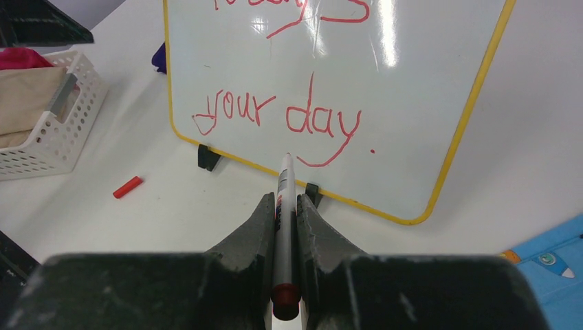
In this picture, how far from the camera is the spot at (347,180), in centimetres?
About 30.7 cm
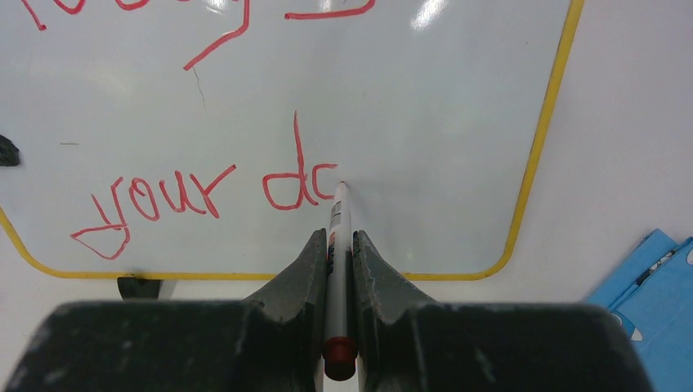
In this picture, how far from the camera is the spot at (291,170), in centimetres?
About 22.7 cm
